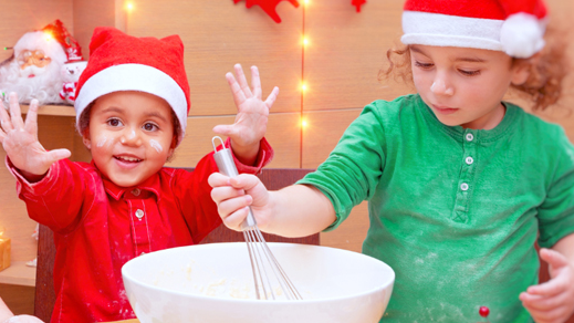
Please tell me the depth of the metal whisk near (257, 242) as seen from the camera. Round it. Tell me briefly.
5 ft, roughly.
